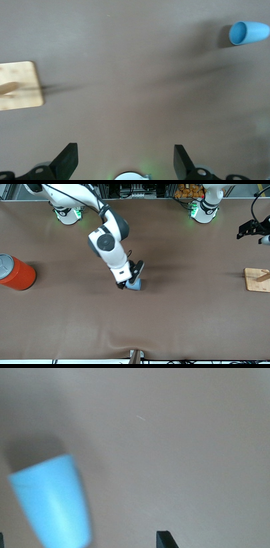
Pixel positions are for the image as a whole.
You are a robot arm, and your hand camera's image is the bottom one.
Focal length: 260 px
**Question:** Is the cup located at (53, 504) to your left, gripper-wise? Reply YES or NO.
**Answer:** YES

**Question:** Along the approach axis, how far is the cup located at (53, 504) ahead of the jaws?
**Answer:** Around 0.125 m to go.

